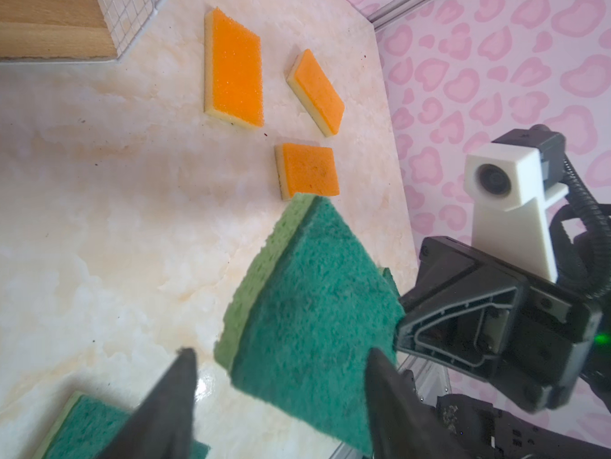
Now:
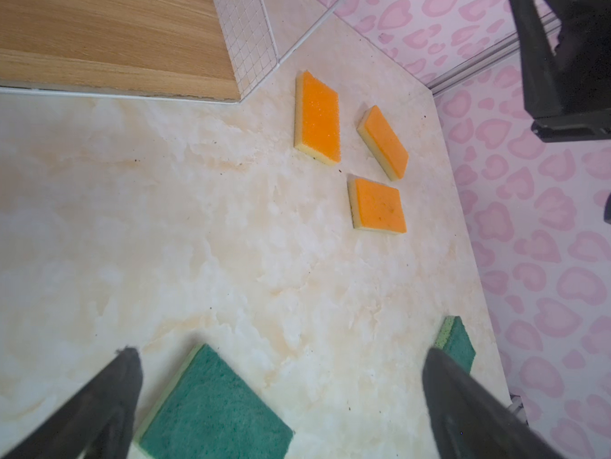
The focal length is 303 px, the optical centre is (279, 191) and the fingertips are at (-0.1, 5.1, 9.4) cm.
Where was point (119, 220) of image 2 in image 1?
out of view
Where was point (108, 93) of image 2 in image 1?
out of view
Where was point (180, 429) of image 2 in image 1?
out of view
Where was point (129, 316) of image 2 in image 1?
out of view
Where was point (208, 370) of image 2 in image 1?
[89, 425]
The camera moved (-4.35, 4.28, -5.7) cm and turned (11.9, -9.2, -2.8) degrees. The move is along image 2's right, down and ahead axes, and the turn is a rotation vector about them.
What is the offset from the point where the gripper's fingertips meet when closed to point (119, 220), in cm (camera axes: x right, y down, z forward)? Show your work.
Match in image 1: out of view, so can't triangulate
Depth by eye: about 24.1 cm
Right of the camera = (x - centre x) * depth / focal length = (119 - 279) * 24.1 / 303 = -12.7 cm
Down from the camera = (y - centre y) * depth / focal length = (220 - 191) * 24.1 / 303 = 2.3 cm
Offset = (right, down, depth) - fingertips = (-12.7, 2.3, 24.1) - (-0.1, 5.1, 9.4) = (-12.6, -2.8, 14.7) cm
If I closed now, would that point be between the fingertips? no
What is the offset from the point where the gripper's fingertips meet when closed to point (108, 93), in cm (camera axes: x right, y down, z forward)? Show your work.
Match in image 1: out of view, so can't triangulate
Depth by eye: about 25.5 cm
Right of the camera: about -14.4 cm
Down from the camera: about -7.7 cm
Offset = (right, down, depth) - fingertips = (-14.4, -7.7, 25.5) - (-0.1, 5.1, 9.4) = (-14.3, -12.8, 16.1) cm
If I closed now, would that point be between the fingertips? no
